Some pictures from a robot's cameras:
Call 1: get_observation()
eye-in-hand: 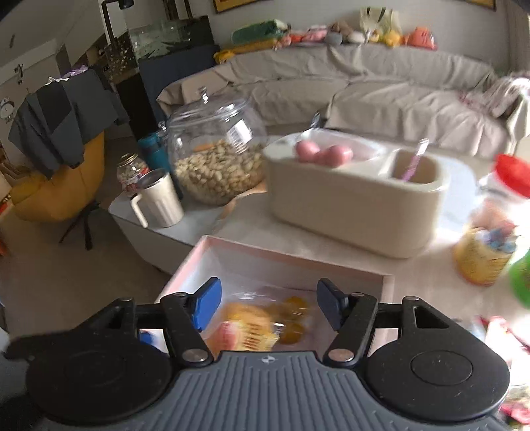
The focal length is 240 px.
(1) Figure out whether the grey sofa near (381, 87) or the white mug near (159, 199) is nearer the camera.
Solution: white mug
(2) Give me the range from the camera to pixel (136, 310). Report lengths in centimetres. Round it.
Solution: 8
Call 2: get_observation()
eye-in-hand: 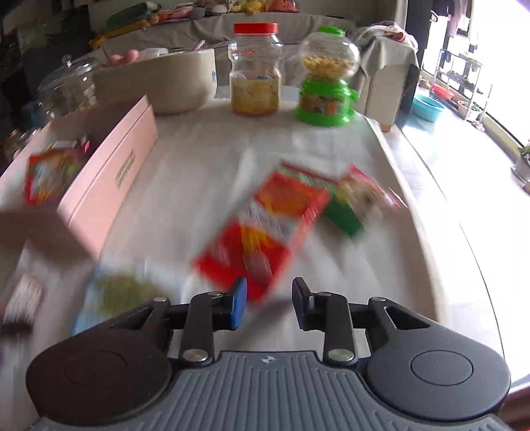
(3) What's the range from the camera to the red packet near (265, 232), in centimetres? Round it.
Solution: 19
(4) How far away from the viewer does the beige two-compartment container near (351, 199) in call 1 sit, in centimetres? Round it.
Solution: 26
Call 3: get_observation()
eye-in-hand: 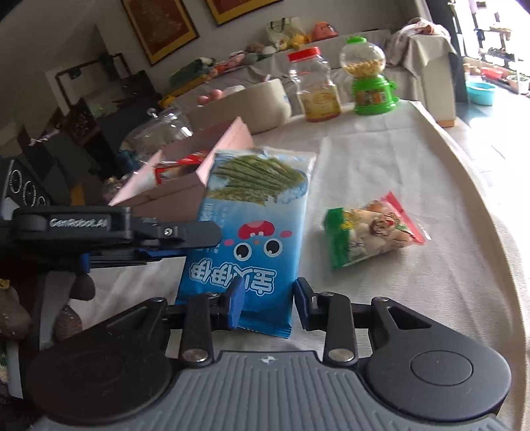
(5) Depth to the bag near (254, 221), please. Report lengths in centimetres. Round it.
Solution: 17
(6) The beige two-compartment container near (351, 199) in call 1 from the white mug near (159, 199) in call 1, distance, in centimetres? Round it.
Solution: 47
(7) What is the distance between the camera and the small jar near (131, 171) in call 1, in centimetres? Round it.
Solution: 75
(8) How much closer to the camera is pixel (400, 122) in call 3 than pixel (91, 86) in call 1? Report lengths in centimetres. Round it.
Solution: 58
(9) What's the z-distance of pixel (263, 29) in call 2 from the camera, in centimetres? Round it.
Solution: 26
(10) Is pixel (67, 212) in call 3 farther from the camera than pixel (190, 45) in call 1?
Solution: no
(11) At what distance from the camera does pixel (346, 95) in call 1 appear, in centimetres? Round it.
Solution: 119
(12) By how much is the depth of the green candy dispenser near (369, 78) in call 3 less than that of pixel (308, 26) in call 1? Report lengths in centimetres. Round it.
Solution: 116
